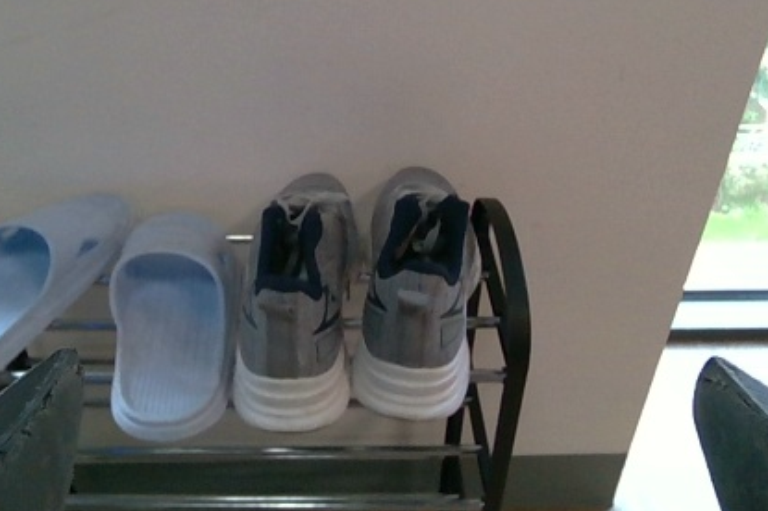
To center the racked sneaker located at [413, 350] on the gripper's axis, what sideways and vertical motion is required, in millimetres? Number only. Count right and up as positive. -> [47, -260]
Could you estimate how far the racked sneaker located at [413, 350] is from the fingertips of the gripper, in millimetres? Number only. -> 404
